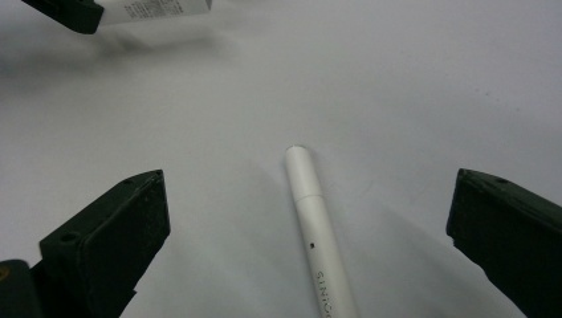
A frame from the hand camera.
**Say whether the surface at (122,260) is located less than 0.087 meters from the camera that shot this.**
yep

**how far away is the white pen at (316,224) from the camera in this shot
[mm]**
114 millimeters

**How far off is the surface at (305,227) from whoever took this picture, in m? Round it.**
0.12 meters

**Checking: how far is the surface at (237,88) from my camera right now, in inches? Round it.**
7 inches

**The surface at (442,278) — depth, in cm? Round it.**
11 centimeters

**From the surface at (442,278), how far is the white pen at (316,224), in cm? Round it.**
5 centimeters

